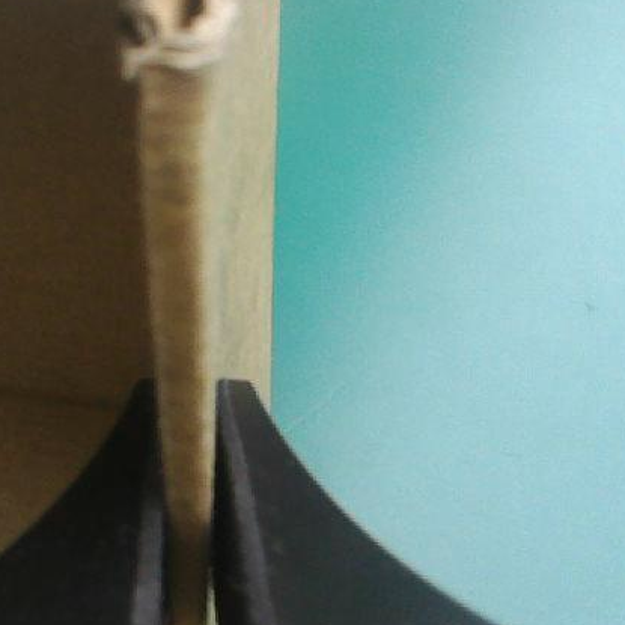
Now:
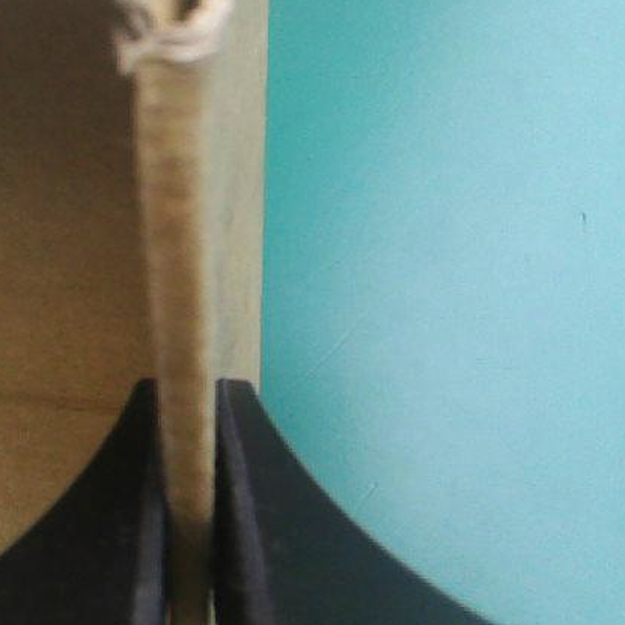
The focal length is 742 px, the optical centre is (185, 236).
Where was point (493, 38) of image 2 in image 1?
[499, 133]
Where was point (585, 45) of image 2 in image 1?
[590, 151]
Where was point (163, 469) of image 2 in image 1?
on the gripper
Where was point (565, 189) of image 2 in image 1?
[571, 278]
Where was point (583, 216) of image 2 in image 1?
[589, 306]
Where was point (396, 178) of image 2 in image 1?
[396, 246]
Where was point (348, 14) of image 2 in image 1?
[357, 94]
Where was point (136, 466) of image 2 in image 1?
on the gripper
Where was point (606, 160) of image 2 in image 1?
[612, 256]
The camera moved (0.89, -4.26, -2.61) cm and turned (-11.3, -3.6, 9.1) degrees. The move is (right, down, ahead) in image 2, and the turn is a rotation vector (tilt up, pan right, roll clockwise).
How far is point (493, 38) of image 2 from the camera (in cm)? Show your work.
In image 1: (499, 133)
Lens distortion: small
Without the rotation = (499, 133) rotated by (11.3, 3.6, -9.1) degrees = (541, -85)
Parallax in y = -85 - 38 = -123 px
Pixels from centre = -85 - 236 = -321 px
Depth = (focal length * move down - pixels from centre * move ahead) / parallax = (742 * (-4.26) - (-321) * (-2.61)) / (-123) = (-3160.92 - 837.81) / (-123) = -3998.73 / (-123) = 32.5 cm
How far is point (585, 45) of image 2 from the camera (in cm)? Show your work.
In image 1: (590, 151)
Lens distortion: small
Without the rotation = (590, 151) rotated by (11.3, 3.6, -9.1) degrees = (644, -83)
Parallax in y = -83 - 45 = -128 px
Pixels from centre = -83 - 236 = -319 px
Depth = (focal length * move down - pixels from centre * move ahead) / parallax = (742 * (-4.26) - (-319) * (-2.61)) / (-128) = (-3160.92 - 832.59) / (-128) = -3993.51 / (-128) = 31.2 cm
